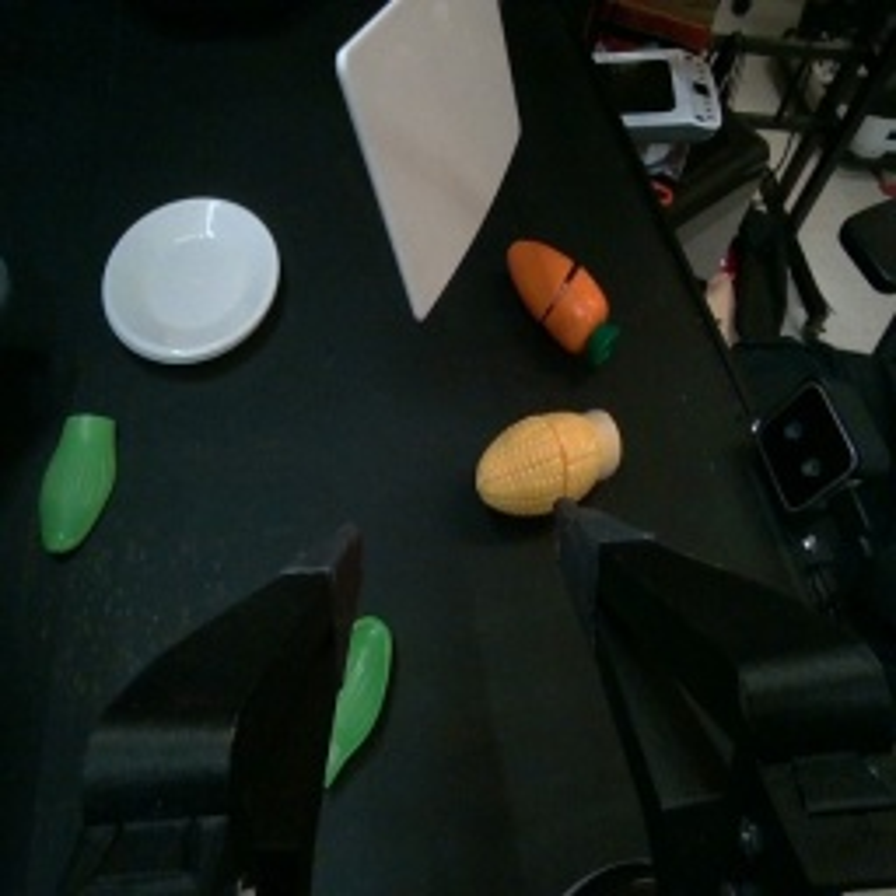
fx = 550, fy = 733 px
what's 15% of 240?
15% of 240 is 36.
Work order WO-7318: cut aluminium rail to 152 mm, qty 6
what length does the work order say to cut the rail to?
152 mm
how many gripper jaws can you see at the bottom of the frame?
two jaws
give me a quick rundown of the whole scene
A dark gripper is reaching over a black tabletop with toy food on it, including a carrot, a corn cob and green pieces. There's also a small white dish and a pale flat board. Off to the right, past the table edge, is a cluttered floor area with assorted equipment.
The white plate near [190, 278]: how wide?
approx. 10.1 cm
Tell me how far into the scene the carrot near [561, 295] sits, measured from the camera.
approx. 33.5 cm
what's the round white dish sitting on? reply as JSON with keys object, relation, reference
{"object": "round white dish", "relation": "on", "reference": "black table"}
